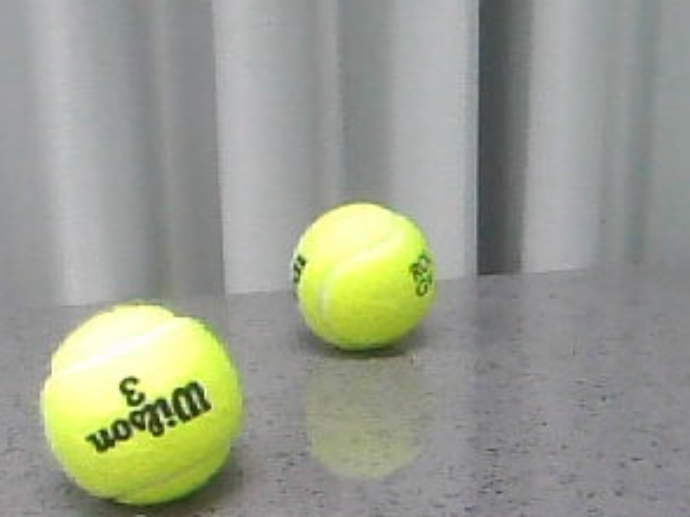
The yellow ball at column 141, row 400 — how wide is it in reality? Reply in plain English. The real width of the yellow ball at column 141, row 400 is roughly 2.6 in.
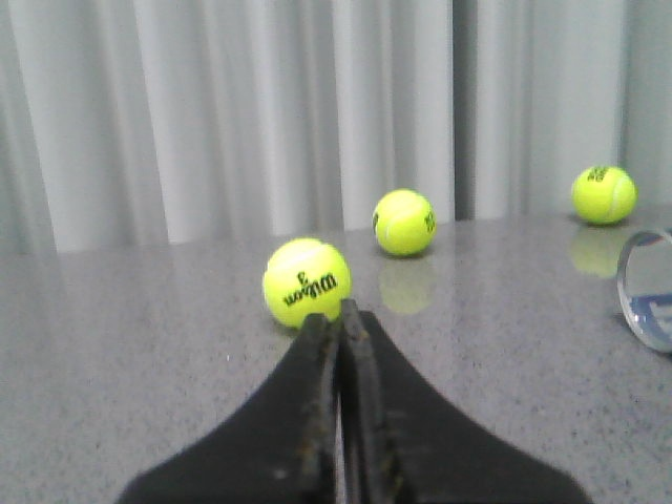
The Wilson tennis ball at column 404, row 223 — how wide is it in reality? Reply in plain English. The real width of the Wilson tennis ball at column 404, row 223 is roughly 2.6 in.
